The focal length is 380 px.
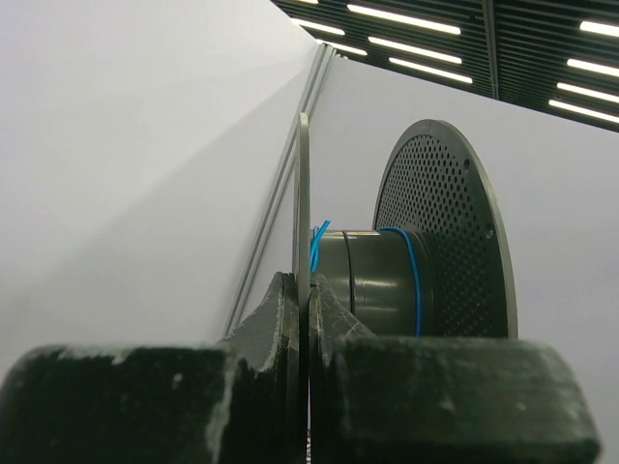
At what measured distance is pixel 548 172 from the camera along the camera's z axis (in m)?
0.745

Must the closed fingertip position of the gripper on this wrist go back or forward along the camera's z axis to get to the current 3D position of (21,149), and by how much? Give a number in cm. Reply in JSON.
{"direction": "forward", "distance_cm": 32.2}

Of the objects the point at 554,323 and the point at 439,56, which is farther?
the point at 439,56

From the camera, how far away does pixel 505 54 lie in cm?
346.2

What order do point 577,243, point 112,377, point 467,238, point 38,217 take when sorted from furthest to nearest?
point 577,243 > point 38,217 > point 467,238 > point 112,377

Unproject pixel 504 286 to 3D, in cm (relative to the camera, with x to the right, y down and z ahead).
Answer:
(6.3, 1.7, 12.3)

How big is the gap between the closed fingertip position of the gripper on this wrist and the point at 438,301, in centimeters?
6.2

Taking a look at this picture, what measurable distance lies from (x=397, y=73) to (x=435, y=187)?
77.8 cm

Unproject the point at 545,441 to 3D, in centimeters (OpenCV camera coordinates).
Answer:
(1.8, 1.6, 2.9)

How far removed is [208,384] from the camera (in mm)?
33

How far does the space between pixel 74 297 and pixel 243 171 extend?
42.0cm

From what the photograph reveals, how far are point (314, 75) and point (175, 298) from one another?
2.004ft

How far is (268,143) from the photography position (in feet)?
2.954

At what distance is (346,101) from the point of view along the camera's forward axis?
2.974 ft

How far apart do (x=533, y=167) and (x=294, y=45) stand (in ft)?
1.852

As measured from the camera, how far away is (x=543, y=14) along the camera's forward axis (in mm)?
2773

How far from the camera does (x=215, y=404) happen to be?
33mm

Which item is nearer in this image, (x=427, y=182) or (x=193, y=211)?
(x=427, y=182)

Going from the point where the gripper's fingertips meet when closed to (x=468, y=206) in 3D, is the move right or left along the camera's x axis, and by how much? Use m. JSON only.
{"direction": "right", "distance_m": 0.064}

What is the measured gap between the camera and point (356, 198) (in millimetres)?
915

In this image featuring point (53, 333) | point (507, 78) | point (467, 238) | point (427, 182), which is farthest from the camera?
point (507, 78)

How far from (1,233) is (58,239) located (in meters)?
0.075

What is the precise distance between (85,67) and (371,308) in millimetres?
524

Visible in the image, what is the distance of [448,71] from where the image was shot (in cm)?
419.4

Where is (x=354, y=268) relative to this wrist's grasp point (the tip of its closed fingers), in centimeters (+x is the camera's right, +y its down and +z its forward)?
(2.4, -0.2, 2.9)

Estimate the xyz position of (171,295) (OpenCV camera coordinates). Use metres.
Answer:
(-0.302, 0.134, 0.826)

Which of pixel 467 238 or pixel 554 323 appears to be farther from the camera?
pixel 554 323
